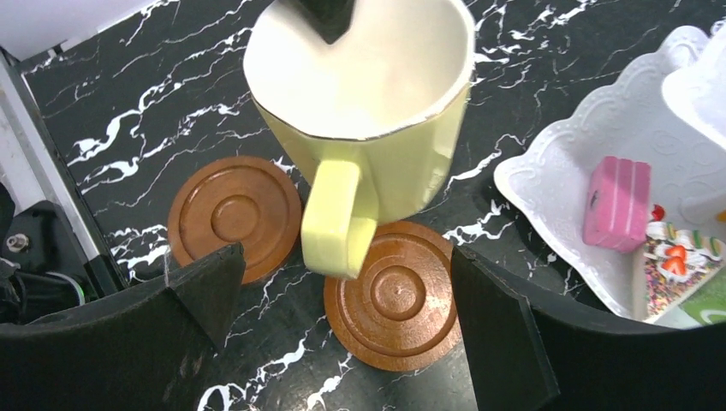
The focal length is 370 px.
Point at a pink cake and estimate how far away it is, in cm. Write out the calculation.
Position in the image: (618, 193)
Opposite edges: (610, 248), (628, 160)
Size in the image = √((628 - 610)² + (248 - 160)²) = 90 px
Physical size ≈ 6.9 cm
Distance = focal length × physical size / size in the image = 370 × 6.9 / 90 = 28.4 cm
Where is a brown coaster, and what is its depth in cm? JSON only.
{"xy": [389, 308], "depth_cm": 27.5}
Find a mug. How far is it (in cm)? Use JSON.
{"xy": [361, 98], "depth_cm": 17.8}
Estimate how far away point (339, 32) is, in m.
0.163
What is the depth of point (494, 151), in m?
0.322
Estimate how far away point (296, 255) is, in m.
0.298
